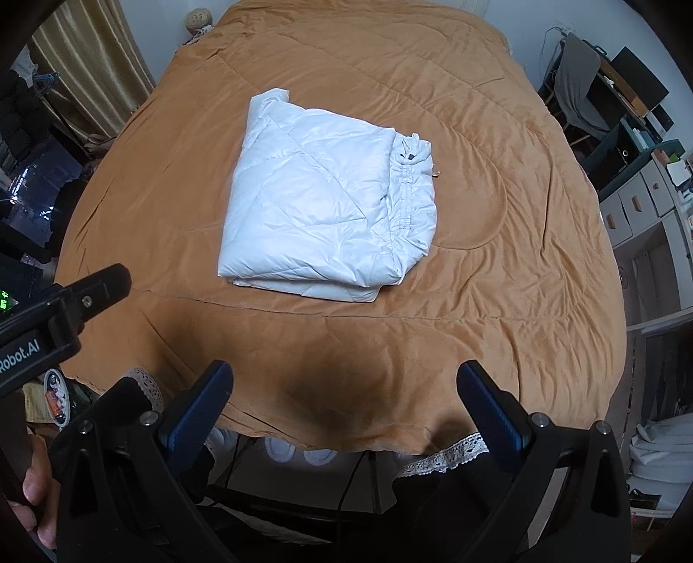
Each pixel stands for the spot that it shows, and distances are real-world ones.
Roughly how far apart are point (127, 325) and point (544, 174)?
996mm

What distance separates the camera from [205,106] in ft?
1.796

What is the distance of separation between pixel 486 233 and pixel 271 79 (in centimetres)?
71.6

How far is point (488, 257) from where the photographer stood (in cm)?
43.4

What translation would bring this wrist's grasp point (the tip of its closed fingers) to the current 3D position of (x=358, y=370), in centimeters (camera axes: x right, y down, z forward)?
(2.2, 8.2, 23.3)

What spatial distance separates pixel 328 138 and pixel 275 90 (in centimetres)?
23.1

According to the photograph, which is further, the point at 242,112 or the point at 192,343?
the point at 242,112

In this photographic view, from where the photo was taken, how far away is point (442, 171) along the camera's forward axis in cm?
48.4

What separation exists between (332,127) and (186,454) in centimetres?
43.8

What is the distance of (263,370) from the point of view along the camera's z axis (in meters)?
0.359

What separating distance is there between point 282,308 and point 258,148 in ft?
0.868

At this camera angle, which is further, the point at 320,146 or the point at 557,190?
the point at 557,190

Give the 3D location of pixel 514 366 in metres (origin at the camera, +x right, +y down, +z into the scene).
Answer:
(0.292, 0.137, 0.369)

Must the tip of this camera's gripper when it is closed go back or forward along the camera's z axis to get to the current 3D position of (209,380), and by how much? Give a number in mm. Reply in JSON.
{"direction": "back", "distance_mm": 34}

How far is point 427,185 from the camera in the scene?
15.25 inches

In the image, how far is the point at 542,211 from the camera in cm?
46.8

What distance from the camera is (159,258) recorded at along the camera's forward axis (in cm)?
41.5

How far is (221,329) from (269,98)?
1.449ft

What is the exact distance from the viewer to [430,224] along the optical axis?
1.186 feet

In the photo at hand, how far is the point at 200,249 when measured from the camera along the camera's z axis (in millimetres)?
422

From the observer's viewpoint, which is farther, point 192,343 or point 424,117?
point 424,117

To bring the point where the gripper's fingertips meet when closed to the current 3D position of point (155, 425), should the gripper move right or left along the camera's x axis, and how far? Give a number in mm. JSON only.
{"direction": "left", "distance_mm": 63}

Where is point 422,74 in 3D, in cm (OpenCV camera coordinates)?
(25.7, -67.4, 62.0)

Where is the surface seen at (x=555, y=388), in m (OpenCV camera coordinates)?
(0.404, 0.194, 0.353)

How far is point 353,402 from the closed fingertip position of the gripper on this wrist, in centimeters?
25.2
